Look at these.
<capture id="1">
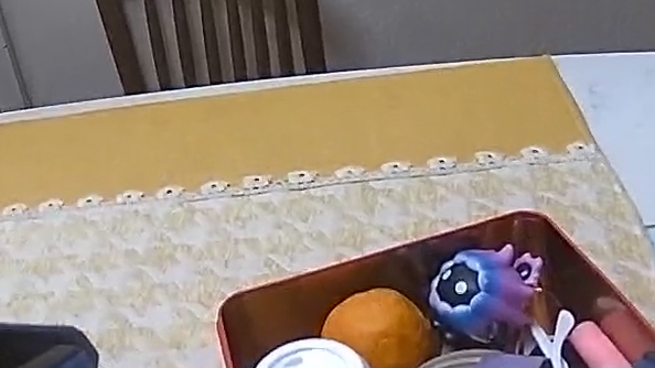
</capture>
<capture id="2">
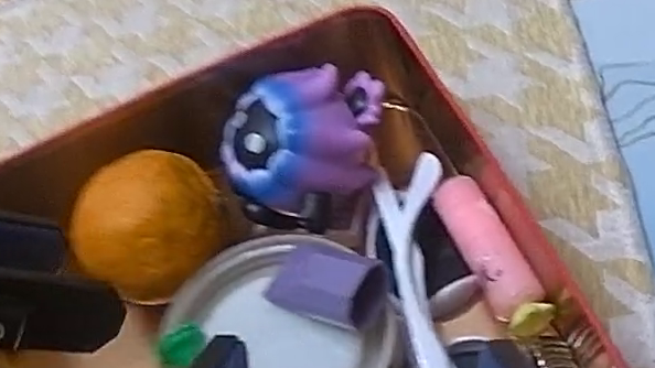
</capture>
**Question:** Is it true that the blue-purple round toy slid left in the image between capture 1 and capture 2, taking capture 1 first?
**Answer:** Yes.

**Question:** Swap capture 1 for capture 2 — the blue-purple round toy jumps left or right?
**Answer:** Left.

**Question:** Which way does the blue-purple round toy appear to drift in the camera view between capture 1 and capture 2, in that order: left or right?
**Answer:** Left.

